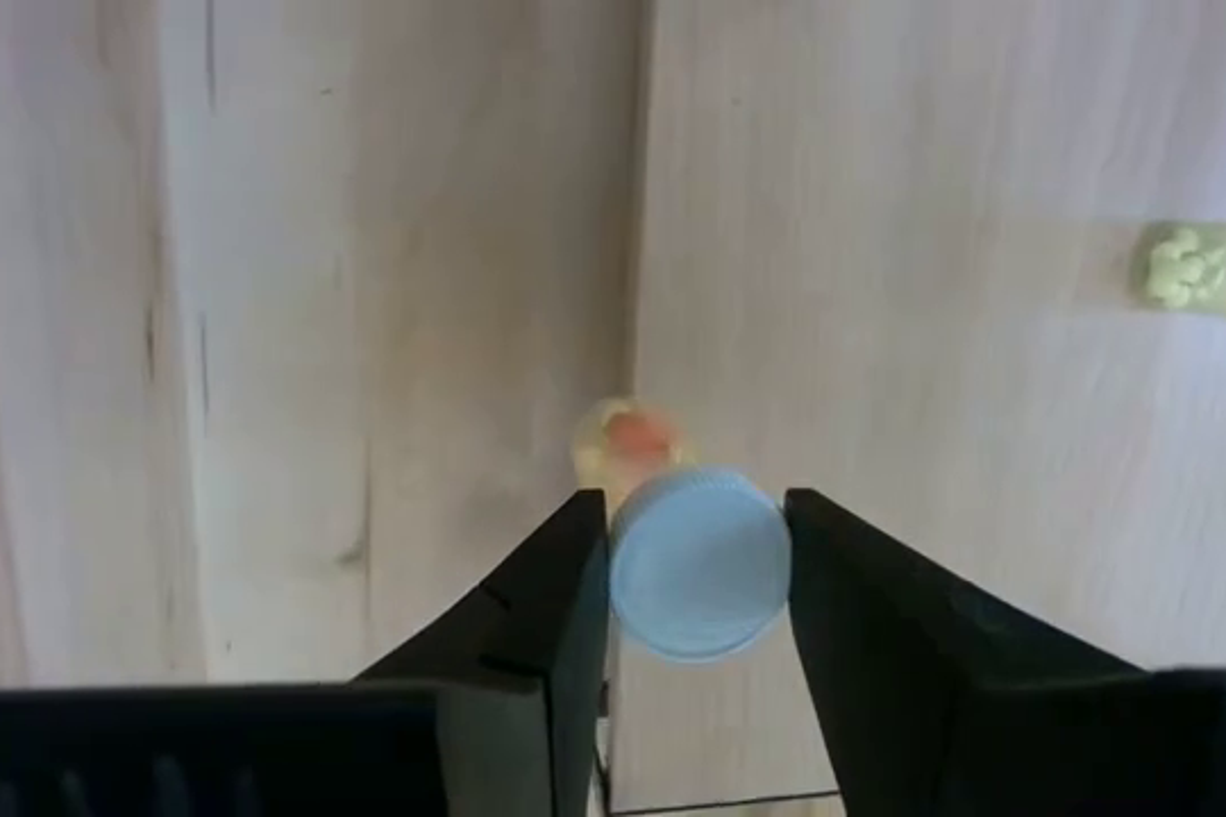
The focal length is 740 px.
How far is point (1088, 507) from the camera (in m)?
0.196
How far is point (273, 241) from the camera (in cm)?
18.6
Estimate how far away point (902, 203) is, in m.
0.168
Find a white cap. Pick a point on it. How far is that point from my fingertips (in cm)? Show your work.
Where the fingertips would meet: pixel (714, 529), depth ≈ 10.9 cm
White cap: pixel (700, 532), depth ≈ 9.7 cm
Forward = object depth - fingertip depth = 9.7 - 10.9 = -1.2 cm
Right of the fingertips ≈ -0.3 cm
Down from the fingertips ≈ -0.2 cm
Total distance = √(forward² + right² + down²) = √((-1.2)² + (-0.3)² + (-0.2)²) = 1.3 cm
